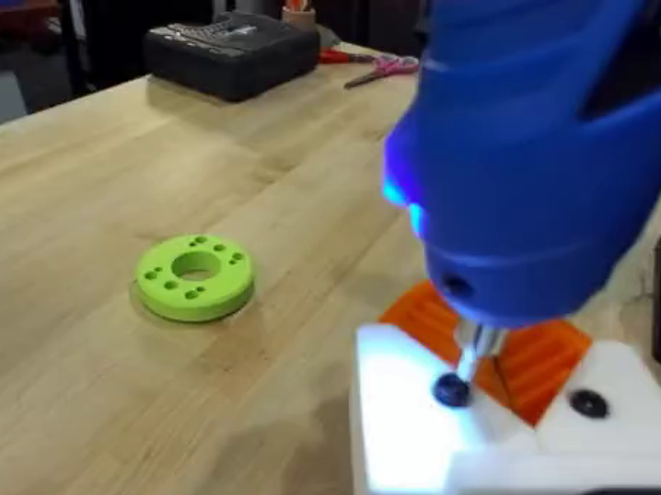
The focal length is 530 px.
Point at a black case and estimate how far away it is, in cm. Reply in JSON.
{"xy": [241, 55], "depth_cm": 69.8}
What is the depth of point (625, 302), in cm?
46.3
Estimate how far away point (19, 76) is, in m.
1.509
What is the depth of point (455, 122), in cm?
10.4
